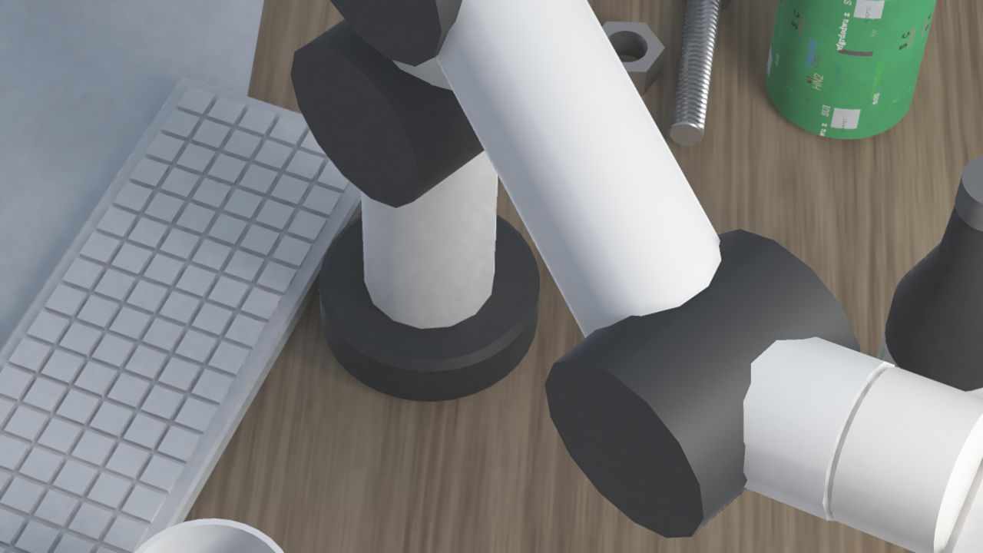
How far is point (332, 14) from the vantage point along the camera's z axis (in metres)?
1.365

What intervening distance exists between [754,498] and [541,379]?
12.8 centimetres

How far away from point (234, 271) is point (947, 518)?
1.576ft

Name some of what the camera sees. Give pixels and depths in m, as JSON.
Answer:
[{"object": "bolt", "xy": [695, 70], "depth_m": 1.311}]

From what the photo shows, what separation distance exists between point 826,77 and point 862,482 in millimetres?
435

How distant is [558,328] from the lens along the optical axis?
123.0 cm

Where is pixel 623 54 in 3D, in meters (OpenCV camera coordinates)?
(0.077, -0.129, 1.350)

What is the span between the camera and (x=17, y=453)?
1.155 metres

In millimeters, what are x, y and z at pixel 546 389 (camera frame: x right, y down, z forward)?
(22, 46, 943)

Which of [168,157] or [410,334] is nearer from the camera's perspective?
[410,334]

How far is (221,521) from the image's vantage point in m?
1.021

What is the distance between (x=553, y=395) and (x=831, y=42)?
0.388 meters

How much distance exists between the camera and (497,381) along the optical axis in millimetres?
1202

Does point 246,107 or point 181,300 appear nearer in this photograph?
point 181,300

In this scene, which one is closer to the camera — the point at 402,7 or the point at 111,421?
the point at 402,7

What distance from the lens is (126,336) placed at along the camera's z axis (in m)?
1.201

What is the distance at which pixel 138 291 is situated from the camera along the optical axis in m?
1.218

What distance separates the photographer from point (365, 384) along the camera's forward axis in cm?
120.0
